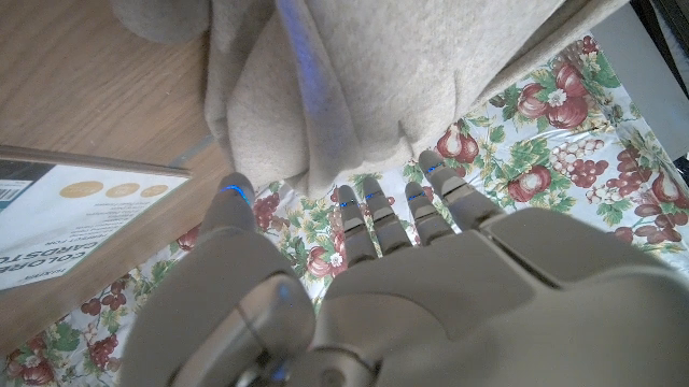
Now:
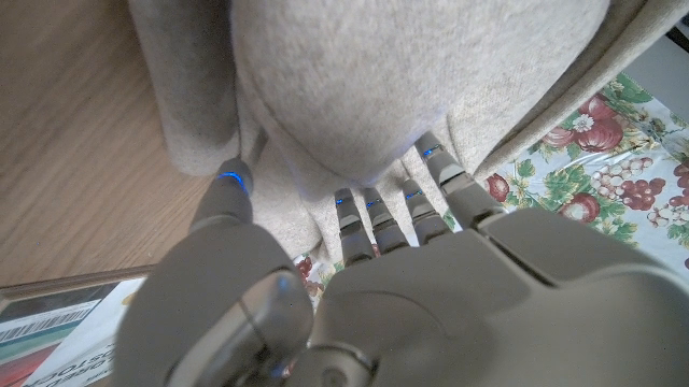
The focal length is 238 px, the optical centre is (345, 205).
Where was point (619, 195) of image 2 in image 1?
[569, 171]
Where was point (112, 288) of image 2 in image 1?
[46, 171]
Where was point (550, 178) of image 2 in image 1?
[516, 147]
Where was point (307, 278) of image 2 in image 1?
[273, 214]
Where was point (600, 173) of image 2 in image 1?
[559, 149]
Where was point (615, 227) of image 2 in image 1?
[558, 199]
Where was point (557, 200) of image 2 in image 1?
[517, 168]
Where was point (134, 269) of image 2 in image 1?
[73, 155]
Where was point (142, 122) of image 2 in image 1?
out of view
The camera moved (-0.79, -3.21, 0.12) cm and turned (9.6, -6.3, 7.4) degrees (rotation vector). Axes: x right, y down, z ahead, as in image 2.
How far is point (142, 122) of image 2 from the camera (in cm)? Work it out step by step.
Match in image 1: out of view, so can't triangulate
Depth by eye ≈ 14.4 cm
